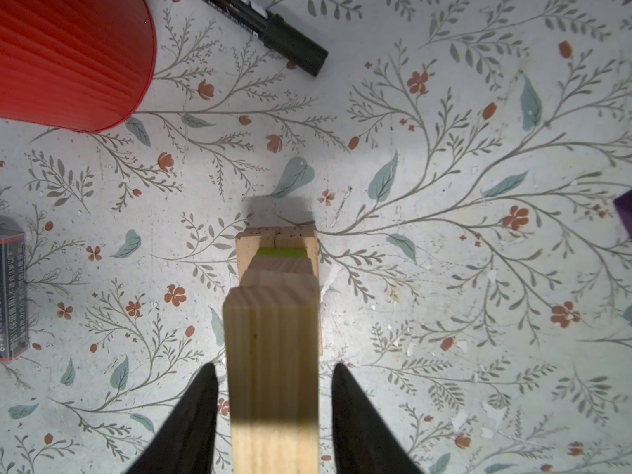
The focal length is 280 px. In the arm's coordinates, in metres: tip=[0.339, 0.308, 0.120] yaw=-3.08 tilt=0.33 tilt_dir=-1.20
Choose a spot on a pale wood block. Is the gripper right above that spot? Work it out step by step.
Pale wood block: at (268, 314)
Spot straight below the gripper: (271, 378)
Offset right in the picture ≈ 0.000 m
Offset up in the picture ≈ 0.026 m
Picture right, in the arm's axes = (cos(yaw), sin(yaw)) = (cos(-3.08), sin(-3.08)) = (-0.998, -0.062)
Picture up, in the arm's axes = (-sin(yaw), cos(yaw)) = (0.062, -0.998)
Move = offset right × picture right + offset up × picture up = 0.000 × (-0.998, -0.062) + 0.026 × (0.062, -0.998) = (0.002, -0.026) m
New position = tip + move = (0.339, 0.308) + (0.002, -0.026) = (0.341, 0.282) m
Length of the move = √(0.002² + (-0.026)²) = 0.026 m
Lined up (within 0.02 m)? 0.026 ≥ 0.02, so no
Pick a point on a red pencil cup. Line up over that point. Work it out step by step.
Red pencil cup: at (29, 49)
Spot straight below the gripper: (271, 378)
Offset right in the picture ≈ -0.099 m
Offset up in the picture ≈ 0.110 m
Picture right, in the arm's axes = (cos(yaw), sin(yaw)) = (cos(-3.08), sin(-3.08)) = (-0.998, -0.062)
Picture up, in the arm's axes = (-sin(yaw), cos(yaw)) = (0.062, -0.998)
Move = offset right × picture right + offset up × picture up = -0.099 × (-0.998, -0.062) + 0.110 × (0.062, -0.998) = (0.106, -0.104) m
New position = tip + move = (0.339, 0.308) + (0.106, -0.104) = (0.445, 0.204) m
Length of the move = √(0.106² + (-0.104)²) = 0.148 m
Lined up before the move (within 0.02 m)? 0.148 ≥ 0.02, so no
